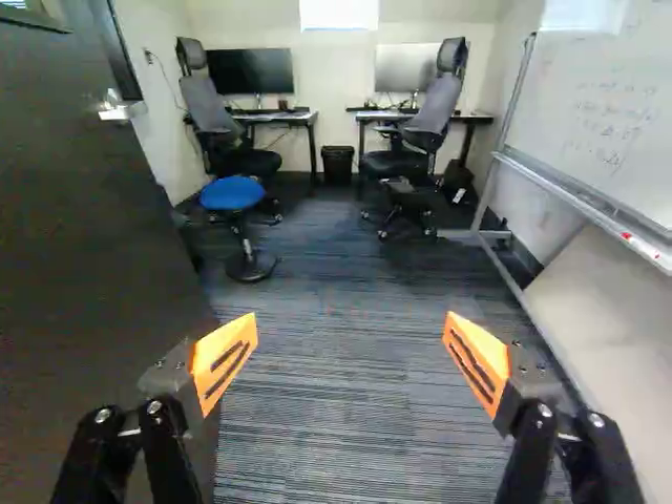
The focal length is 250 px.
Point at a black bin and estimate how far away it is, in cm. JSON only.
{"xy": [337, 156], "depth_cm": 273.8}
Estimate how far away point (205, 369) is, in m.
0.13
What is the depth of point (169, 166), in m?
2.19
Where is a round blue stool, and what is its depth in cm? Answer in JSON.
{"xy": [227, 196], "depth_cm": 126.7}
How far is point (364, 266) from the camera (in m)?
1.67
